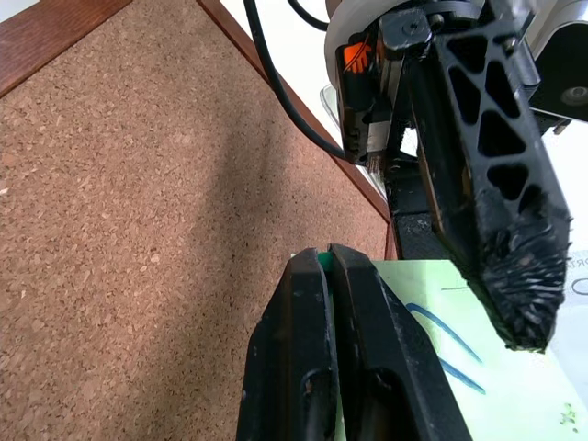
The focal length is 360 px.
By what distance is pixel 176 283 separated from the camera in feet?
0.521

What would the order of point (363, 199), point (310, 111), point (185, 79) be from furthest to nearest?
point (363, 199) → point (310, 111) → point (185, 79)

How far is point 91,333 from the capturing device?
12.8 cm

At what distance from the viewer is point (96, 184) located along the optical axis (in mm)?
144

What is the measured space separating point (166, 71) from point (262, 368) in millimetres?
177

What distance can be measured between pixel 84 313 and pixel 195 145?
0.324 feet

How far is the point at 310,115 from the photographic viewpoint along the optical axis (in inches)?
11.32

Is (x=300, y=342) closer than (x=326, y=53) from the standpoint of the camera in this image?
Yes

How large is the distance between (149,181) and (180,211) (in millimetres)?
20

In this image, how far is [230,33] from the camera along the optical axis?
243mm

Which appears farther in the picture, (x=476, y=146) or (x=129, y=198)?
(x=129, y=198)

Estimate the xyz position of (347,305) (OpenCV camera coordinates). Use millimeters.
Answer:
(11, 16, 71)

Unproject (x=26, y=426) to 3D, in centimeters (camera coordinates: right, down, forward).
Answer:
(-7.9, 6.2, 10.8)

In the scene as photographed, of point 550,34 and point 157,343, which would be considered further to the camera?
point 157,343

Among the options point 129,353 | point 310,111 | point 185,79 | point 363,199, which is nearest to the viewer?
point 129,353

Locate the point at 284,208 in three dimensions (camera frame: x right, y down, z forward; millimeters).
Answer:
(-4, -9, 232)

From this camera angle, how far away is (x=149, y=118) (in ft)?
0.566

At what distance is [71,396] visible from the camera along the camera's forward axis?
0.388 feet

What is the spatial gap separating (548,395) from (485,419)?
0.024 m

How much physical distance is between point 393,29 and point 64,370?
0.143 meters

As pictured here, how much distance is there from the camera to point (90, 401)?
0.122m

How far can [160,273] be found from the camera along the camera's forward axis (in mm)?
154

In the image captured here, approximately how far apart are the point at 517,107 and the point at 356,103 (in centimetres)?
4.4
